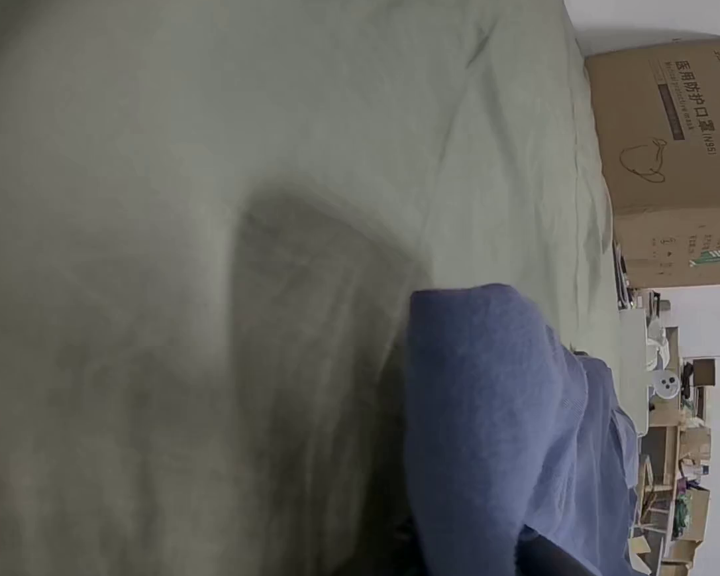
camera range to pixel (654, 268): 86.0 cm
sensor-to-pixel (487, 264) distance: 16.6 cm
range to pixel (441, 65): 15.2 cm
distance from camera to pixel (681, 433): 172.4 cm
